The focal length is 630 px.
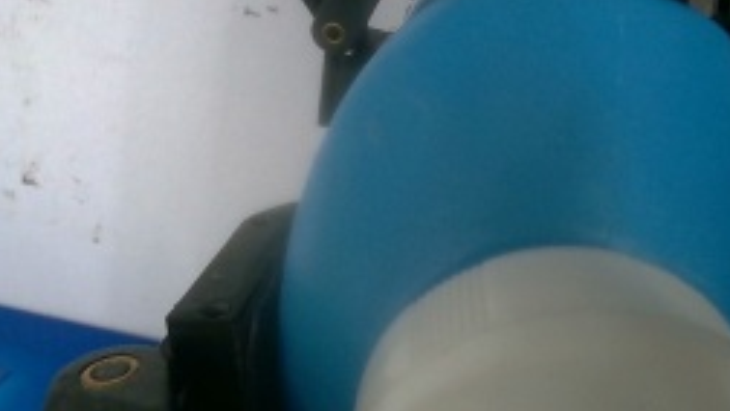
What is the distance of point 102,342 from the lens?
344 mm

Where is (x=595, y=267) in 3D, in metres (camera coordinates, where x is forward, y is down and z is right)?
(0.058, 0.006, 0.022)

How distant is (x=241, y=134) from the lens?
0.311 meters

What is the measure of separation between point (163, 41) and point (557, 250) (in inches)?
10.83

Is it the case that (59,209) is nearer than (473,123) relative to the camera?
No

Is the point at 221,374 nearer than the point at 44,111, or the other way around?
the point at 221,374

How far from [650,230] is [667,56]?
20mm

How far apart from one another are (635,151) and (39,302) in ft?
1.182

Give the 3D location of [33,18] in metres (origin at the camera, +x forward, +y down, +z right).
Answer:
(0.302, -0.086, -0.151)

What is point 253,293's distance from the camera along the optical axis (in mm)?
81

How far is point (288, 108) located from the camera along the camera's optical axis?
0.995ft

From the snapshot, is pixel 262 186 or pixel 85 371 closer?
pixel 85 371

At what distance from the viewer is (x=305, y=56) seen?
294 millimetres

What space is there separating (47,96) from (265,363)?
0.280 meters

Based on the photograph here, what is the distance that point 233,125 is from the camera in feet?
1.015

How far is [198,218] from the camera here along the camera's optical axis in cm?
32.9

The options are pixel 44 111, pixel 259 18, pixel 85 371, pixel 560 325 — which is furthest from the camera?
pixel 44 111

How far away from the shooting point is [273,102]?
303mm

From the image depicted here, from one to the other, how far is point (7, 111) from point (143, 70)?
7.2cm

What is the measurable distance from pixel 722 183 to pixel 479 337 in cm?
3.6

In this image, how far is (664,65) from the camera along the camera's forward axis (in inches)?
2.60

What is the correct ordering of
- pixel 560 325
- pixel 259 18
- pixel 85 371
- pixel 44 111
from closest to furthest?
pixel 560 325 → pixel 85 371 → pixel 259 18 → pixel 44 111

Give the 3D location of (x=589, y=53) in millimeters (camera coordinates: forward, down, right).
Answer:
(66, -17, 24)
